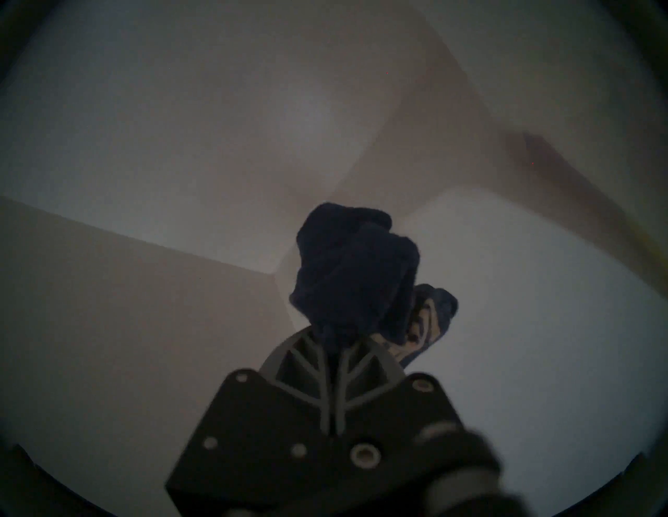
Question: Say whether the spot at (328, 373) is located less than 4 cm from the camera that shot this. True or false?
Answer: false

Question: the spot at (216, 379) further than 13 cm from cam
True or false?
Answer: true

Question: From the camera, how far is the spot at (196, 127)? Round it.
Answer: I'd estimate 28 cm.

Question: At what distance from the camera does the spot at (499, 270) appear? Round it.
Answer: Maybe 24 cm.

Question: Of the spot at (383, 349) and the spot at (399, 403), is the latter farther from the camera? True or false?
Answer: false

